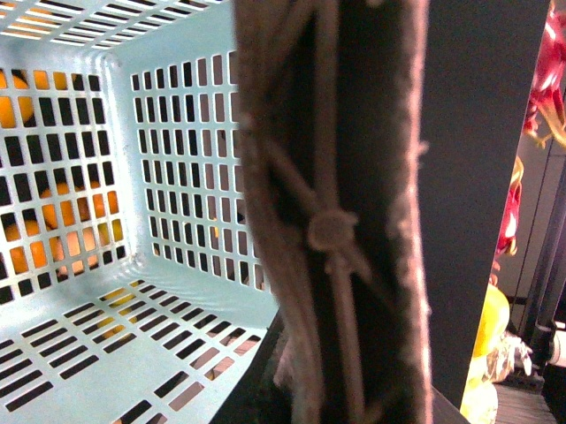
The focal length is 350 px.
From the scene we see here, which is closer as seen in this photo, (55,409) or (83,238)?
(55,409)

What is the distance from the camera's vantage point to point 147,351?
10.37 inches

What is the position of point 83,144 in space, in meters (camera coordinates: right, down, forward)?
(-0.170, -0.062, 0.300)

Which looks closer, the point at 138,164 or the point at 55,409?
the point at 55,409

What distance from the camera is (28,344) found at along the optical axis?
0.870ft

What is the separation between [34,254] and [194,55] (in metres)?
0.205

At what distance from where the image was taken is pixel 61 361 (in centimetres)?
25.2

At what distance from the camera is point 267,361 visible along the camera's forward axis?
66 millimetres

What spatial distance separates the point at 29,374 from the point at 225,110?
233 mm

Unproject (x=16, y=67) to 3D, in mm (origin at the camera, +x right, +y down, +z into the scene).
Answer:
(-191, -107, 251)

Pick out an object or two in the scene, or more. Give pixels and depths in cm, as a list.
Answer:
- basket (177,132): 30.1 cm

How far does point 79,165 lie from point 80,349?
0.489 ft

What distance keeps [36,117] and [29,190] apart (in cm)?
5.6

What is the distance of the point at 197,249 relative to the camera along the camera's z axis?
323 mm

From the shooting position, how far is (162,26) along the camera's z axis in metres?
0.256

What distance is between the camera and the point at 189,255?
337 millimetres

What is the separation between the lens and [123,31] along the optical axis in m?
0.252
